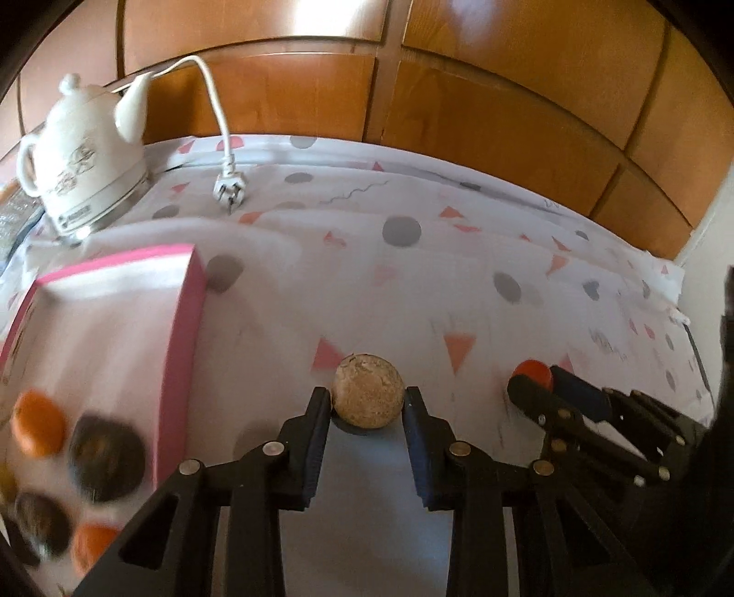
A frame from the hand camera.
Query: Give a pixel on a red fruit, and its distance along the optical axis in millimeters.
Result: (532, 370), 144 mm
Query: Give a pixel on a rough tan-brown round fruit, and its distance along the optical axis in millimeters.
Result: (368, 391), 109 mm
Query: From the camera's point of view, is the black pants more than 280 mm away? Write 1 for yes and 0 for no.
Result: I can't tell, because I don't see any black pants.
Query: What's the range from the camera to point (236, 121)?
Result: Estimated at 269 mm.
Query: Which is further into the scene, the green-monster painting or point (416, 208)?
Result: This image doesn't seem to have a green-monster painting in it.
